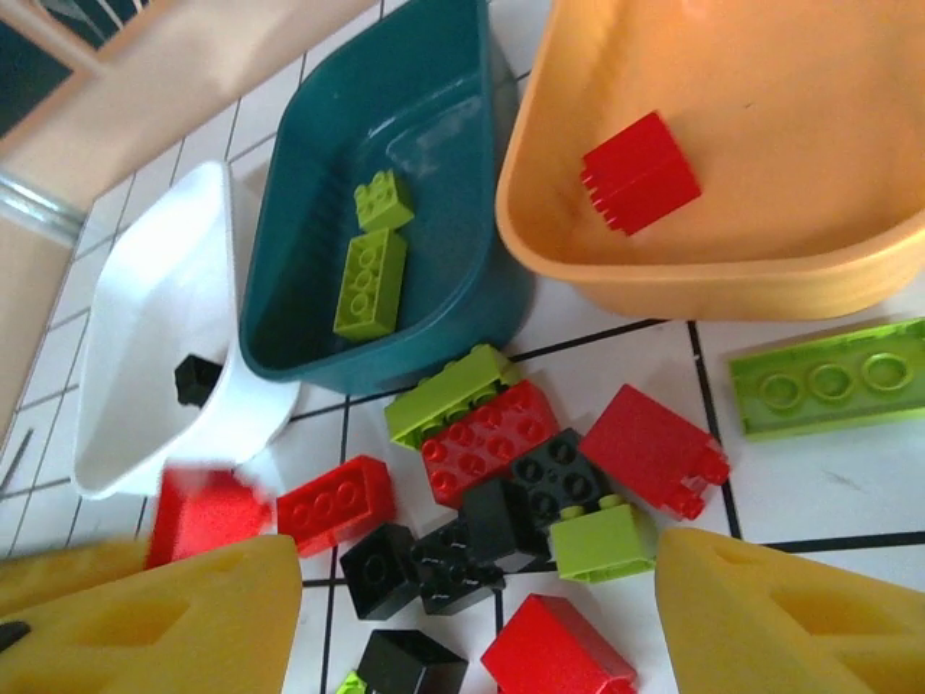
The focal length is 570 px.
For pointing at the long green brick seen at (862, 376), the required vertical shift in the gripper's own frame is down.
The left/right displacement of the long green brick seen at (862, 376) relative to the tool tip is 0.135 m to the right.
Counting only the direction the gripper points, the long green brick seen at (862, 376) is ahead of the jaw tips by 0.103 m.
